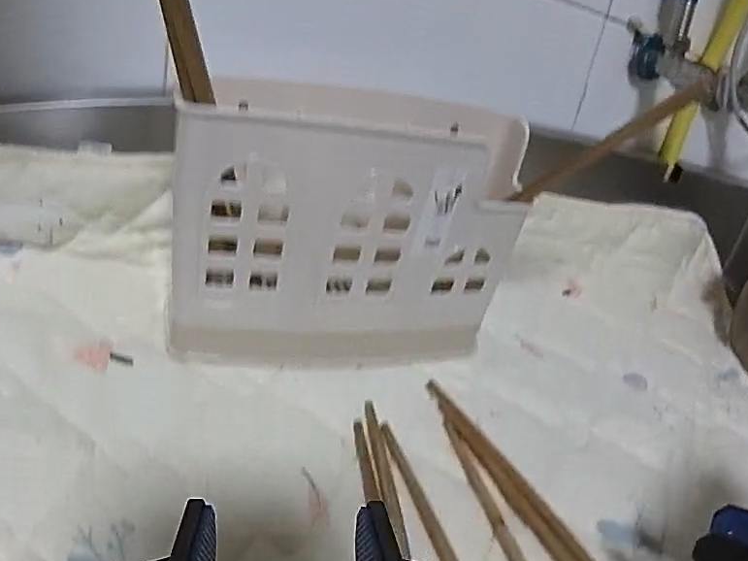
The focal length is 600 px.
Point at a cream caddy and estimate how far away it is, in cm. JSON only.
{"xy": [339, 256], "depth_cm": 29.6}
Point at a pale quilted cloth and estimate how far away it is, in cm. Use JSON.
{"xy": [48, 344], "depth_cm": 31.7}
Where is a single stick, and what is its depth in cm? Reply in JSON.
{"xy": [601, 154], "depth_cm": 26.2}
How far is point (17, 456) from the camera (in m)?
0.261
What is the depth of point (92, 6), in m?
0.302
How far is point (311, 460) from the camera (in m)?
0.289
